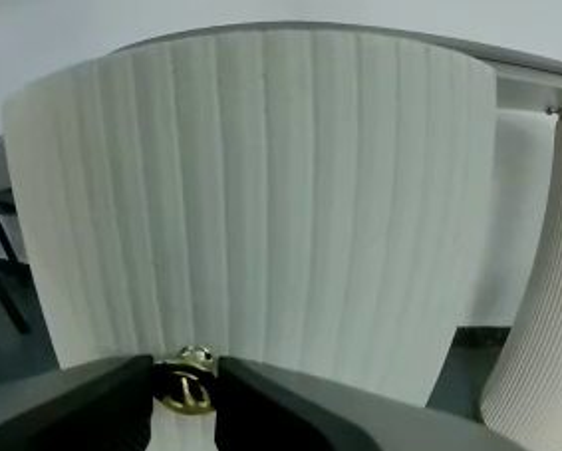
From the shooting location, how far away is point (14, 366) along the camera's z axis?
0.627 m

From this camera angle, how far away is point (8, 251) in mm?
951

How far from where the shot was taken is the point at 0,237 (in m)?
0.916

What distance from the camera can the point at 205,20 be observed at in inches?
29.10

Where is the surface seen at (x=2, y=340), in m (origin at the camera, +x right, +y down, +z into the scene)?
(-0.908, 0.426, 0.696)

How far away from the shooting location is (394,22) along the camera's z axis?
717mm

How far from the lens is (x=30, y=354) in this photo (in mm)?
685

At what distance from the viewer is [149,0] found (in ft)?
2.365

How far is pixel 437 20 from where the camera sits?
0.707 m

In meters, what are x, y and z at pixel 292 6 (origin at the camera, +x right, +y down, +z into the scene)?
(0.065, -0.586, 0.720)

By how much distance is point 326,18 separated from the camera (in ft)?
2.381
